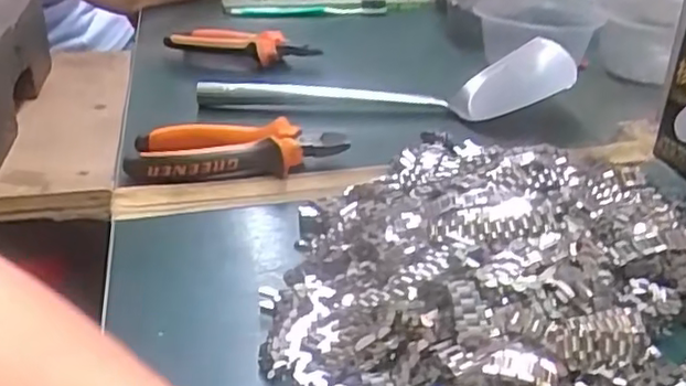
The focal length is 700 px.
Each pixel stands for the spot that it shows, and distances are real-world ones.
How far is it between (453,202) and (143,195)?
209 millimetres

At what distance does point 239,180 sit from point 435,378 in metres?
0.23

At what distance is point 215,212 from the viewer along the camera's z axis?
455mm

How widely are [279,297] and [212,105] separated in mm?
282

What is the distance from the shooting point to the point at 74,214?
1.636 feet

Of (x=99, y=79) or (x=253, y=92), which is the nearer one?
(x=253, y=92)

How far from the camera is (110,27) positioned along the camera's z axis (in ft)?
3.76

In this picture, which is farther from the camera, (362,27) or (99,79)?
(362,27)

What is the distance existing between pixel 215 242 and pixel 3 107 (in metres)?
0.24

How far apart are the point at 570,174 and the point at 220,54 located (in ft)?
1.31

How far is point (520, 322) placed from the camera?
0.31 metres

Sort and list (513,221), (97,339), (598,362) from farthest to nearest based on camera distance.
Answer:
(513,221) > (598,362) > (97,339)

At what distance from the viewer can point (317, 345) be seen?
0.33 meters

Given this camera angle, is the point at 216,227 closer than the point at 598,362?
No

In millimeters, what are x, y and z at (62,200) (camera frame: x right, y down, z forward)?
(-199, 5, 497)

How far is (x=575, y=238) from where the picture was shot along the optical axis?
0.37 metres

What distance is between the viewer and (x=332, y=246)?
39.6cm

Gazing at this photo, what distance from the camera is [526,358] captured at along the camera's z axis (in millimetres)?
291

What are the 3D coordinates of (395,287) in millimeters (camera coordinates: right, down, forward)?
(25, 44, 331)

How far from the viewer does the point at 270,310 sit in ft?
1.20

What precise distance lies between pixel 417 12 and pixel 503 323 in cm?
65.2

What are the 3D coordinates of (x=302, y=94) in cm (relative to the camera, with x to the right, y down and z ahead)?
(-3.4, -8.3, 58.7)

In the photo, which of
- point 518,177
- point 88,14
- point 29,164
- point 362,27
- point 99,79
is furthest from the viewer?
point 88,14
